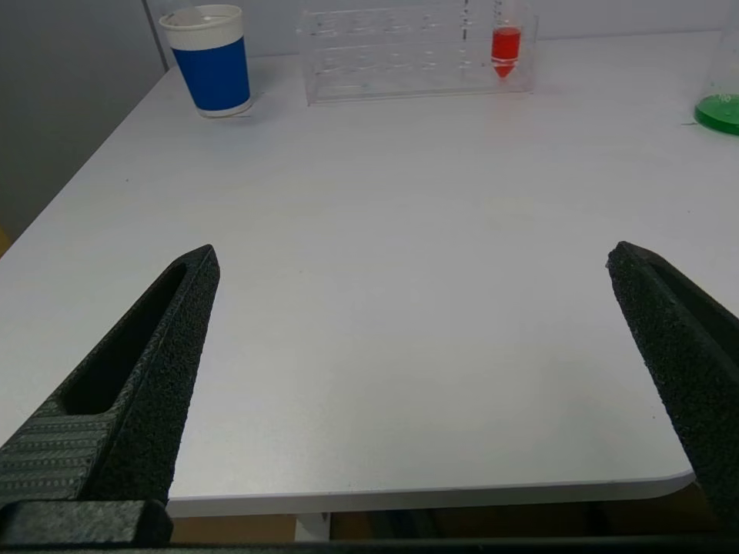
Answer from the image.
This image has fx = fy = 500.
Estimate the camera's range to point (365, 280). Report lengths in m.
around 0.313 m
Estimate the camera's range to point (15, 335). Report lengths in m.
around 0.301 m
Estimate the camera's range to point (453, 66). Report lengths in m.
around 0.541 m
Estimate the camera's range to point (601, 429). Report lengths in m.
around 0.224 m
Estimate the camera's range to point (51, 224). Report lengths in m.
around 0.389 m
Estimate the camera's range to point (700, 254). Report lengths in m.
around 0.305 m
